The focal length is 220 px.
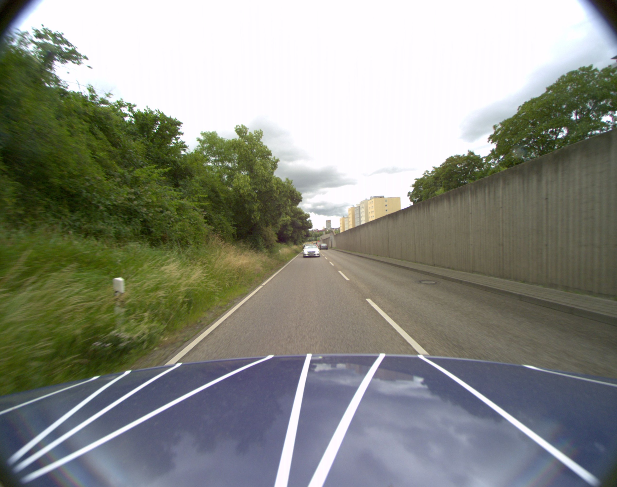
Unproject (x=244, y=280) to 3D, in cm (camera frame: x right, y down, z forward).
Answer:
(-257, 138, 853)

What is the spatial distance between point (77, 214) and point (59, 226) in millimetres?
432

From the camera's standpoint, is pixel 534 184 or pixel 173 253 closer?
pixel 534 184

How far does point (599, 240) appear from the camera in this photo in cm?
439

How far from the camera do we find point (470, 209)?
7870mm

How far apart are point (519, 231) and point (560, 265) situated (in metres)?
1.30

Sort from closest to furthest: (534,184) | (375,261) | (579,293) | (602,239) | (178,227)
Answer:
(602,239) < (579,293) < (534,184) < (178,227) < (375,261)

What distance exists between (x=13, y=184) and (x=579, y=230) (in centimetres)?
1212

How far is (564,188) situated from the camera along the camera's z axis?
4.94 m

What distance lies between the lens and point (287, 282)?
30.8 ft

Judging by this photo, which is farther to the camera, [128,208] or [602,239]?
[128,208]

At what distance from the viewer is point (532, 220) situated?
5.68 metres

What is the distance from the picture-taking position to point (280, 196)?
16.0 meters

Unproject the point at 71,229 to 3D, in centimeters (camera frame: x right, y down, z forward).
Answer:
(-570, -40, 519)

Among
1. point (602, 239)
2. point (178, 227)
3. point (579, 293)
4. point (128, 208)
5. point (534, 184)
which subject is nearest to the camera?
point (602, 239)

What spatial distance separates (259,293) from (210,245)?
14.4 feet

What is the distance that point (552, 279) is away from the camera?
5291 mm

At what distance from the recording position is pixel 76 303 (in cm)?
324

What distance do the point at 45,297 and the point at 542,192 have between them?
394 inches

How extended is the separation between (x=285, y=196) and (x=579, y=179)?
1391 centimetres

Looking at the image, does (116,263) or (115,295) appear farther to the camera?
(116,263)

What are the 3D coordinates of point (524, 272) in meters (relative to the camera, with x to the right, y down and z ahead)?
(5.92, 0.73, 5.96)

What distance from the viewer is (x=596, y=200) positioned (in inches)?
172
